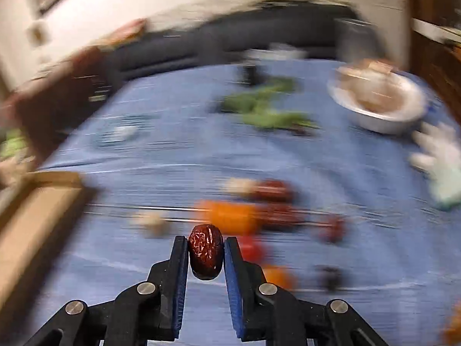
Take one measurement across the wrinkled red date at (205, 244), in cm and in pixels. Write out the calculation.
Real size ≈ 2.9 cm
Edges: (203, 223), (210, 280)
Size in pixels = √((210 - 203)² + (280 - 223)²) = 57 px
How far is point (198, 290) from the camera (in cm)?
20.6
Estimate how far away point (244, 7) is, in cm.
113.8
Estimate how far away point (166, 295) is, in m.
0.075
